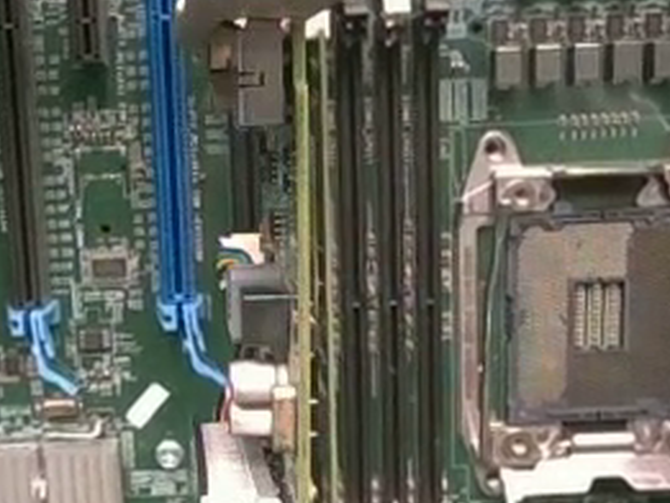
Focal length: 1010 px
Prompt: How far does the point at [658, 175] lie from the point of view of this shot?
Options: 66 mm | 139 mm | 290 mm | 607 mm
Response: 290 mm

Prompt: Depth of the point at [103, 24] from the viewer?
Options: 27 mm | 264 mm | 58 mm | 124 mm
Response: 264 mm

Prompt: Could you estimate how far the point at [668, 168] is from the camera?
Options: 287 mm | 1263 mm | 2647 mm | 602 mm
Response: 287 mm

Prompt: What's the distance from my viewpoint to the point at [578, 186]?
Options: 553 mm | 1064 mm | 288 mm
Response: 288 mm

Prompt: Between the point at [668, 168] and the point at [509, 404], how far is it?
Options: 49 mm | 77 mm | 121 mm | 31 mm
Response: 77 mm

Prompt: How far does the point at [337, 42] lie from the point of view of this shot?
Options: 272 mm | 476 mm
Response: 272 mm

